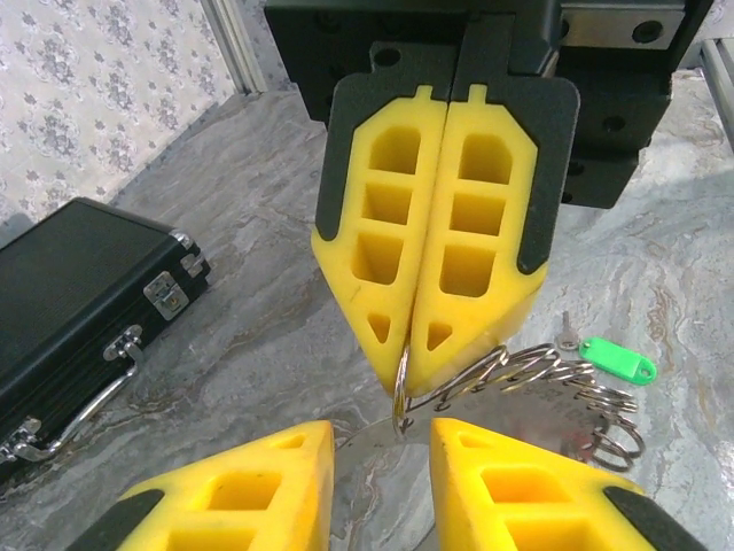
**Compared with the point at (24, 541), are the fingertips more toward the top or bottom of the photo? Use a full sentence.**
The fingertips are nearer the top of the photo than the point at (24, 541).

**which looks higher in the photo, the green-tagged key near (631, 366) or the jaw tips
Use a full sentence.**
The green-tagged key near (631, 366) is higher in the photo.

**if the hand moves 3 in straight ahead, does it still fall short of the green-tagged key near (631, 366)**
yep

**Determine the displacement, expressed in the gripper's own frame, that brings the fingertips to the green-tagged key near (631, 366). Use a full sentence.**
The fingertips will meet the green-tagged key near (631, 366) after a gripper-frame move of 170 mm right, 112 mm down and 176 mm forward.

